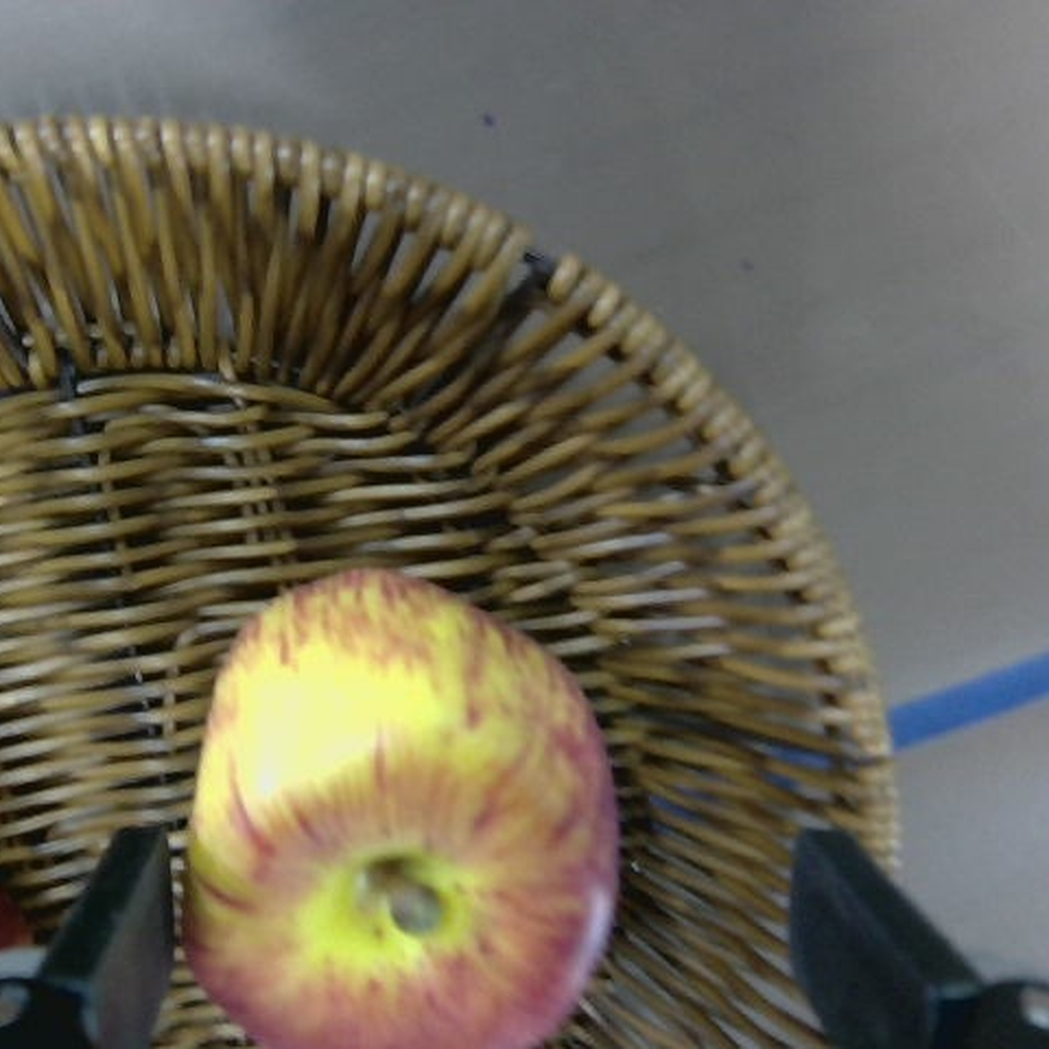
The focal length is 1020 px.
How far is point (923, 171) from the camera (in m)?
0.203
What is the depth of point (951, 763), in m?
0.238
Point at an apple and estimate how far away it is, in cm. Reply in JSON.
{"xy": [401, 879], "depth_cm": 15.4}
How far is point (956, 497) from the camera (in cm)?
22.1
